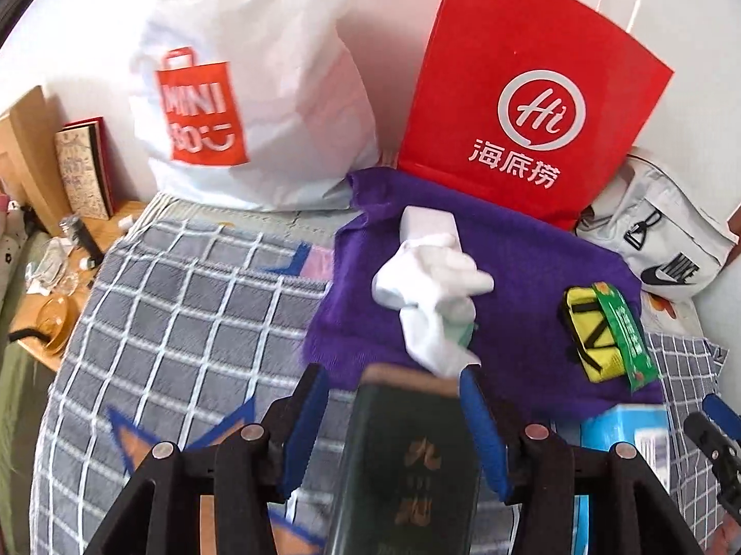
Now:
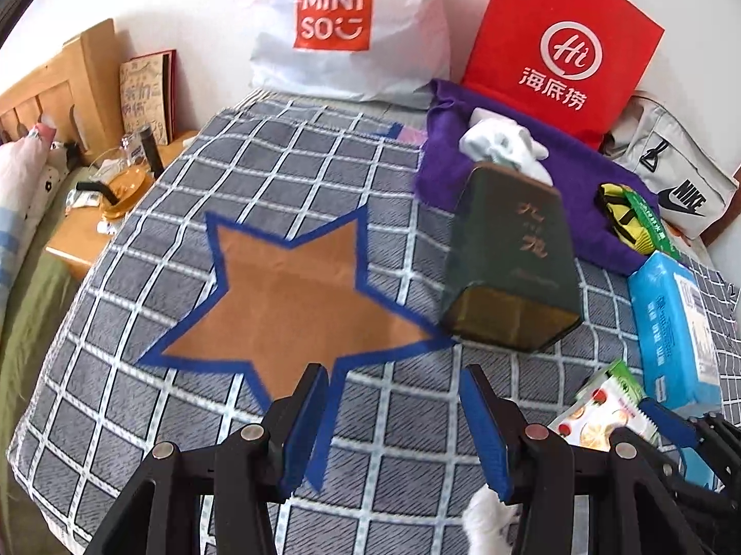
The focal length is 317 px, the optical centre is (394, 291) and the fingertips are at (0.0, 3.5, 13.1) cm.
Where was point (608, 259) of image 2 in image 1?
[561, 402]
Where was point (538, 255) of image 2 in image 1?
[418, 522]
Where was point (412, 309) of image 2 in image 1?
[301, 526]
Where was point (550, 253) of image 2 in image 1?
[433, 514]
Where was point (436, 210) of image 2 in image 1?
[335, 393]
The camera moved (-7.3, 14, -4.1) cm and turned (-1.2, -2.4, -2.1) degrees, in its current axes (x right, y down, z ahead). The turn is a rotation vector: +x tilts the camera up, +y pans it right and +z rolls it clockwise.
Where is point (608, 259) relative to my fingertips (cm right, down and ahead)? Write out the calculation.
Same point in image 1: (561, 402)
Lens distortion: too large to triangulate
Depth by eye: about 26.5 cm
Right of the camera: about 21.5 cm
Down from the camera: about -3.2 cm
From the fingertips = (right, down, depth) - fingertips = (21.5, -3.2, 26.5) - (0.0, 3.5, 13.1) = (21.5, -6.7, 13.4) cm
Is that point where the fingertips would close? no
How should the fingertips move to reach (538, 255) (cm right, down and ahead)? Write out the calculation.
Same point in image 1: (418, 522)
Lens distortion: too large to triangulate
Depth by eye: about 17.6 cm
Right of the camera: about 8.7 cm
Down from the camera: about -2.2 cm
From the fingertips = (right, down, depth) - fingertips = (8.7, -2.2, 17.6) - (0.0, 3.5, 13.1) = (8.7, -5.7, 4.5) cm
Is that point where the fingertips would close? no
